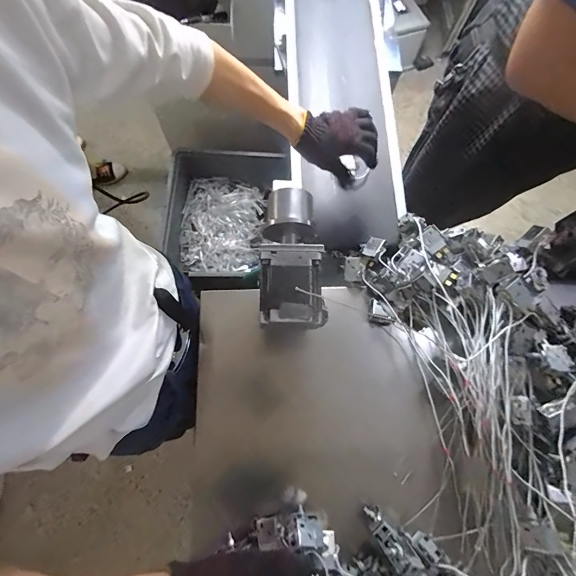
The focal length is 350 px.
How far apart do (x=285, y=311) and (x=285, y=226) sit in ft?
0.455

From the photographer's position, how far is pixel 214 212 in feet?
3.741

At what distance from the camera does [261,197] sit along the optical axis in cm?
118.6

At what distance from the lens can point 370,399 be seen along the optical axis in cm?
70.9

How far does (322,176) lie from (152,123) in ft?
4.646

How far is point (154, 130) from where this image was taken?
182.0 centimetres

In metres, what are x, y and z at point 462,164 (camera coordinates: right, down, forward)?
(0.418, -0.295, 0.837)

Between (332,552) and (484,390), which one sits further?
(484,390)

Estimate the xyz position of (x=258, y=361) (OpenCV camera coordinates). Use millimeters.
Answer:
(-66, 166, 792)

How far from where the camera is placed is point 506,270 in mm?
566

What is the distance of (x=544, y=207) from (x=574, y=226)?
1521mm

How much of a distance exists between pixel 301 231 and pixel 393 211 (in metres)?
0.329

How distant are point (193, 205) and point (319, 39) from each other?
0.592 metres

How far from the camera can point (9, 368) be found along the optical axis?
0.233 m

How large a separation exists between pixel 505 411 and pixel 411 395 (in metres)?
0.175

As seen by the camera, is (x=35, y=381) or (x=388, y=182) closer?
(x=35, y=381)

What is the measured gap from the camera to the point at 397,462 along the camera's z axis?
0.650 m

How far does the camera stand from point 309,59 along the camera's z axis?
0.895 meters

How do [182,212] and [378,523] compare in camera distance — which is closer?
[378,523]

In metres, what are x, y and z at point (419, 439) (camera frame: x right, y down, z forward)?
(0.242, 0.278, 0.643)

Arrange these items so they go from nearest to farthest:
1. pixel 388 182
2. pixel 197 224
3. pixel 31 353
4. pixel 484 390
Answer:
1. pixel 31 353
2. pixel 484 390
3. pixel 388 182
4. pixel 197 224

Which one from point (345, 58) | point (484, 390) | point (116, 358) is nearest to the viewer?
point (116, 358)

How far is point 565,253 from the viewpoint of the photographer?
2.128 ft
